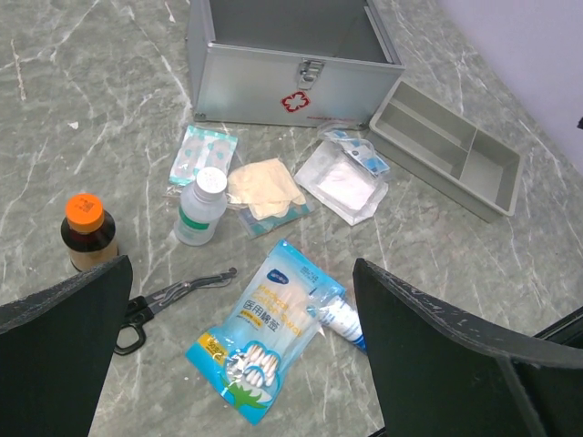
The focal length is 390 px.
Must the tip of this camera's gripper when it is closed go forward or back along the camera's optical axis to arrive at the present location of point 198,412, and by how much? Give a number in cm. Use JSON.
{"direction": "forward", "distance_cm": 19.8}

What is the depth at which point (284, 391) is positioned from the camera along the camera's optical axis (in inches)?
15.06

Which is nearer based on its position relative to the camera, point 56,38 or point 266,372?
point 266,372

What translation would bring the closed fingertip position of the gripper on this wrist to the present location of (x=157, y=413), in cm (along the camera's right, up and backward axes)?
(-9.9, -15.4, -18.7)

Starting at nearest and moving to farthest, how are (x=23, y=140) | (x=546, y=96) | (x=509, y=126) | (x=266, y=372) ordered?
1. (x=266, y=372)
2. (x=23, y=140)
3. (x=509, y=126)
4. (x=546, y=96)

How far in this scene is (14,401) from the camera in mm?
74

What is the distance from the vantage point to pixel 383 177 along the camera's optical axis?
0.56 meters

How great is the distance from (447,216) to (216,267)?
13.47 inches

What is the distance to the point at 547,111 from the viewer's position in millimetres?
801

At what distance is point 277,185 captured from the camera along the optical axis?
1.590 feet

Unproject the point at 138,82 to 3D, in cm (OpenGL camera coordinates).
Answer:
(-20.3, 18.1, -50.5)

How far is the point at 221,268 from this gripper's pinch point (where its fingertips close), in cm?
28.1

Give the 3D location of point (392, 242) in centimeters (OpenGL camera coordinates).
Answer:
(12.8, -3.1, -51.7)

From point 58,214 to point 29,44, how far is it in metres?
0.26

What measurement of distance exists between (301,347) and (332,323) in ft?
0.14

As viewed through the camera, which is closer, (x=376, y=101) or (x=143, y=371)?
(x=143, y=371)

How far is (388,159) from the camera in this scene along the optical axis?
1.935 ft

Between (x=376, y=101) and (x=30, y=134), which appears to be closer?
(x=30, y=134)

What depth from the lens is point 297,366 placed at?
1.307 feet

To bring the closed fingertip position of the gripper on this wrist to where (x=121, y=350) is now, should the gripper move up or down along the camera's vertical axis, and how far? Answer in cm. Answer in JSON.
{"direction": "down", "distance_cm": 10.2}

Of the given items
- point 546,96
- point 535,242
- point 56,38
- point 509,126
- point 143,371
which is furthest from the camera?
point 546,96

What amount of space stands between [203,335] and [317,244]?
0.18m

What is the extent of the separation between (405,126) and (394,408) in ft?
1.86

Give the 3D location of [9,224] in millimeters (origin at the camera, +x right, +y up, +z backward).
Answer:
(-281, -6, -365)

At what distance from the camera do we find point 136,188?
431 mm

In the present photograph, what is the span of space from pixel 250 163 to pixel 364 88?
7.03 inches

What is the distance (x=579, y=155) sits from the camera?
0.77 metres
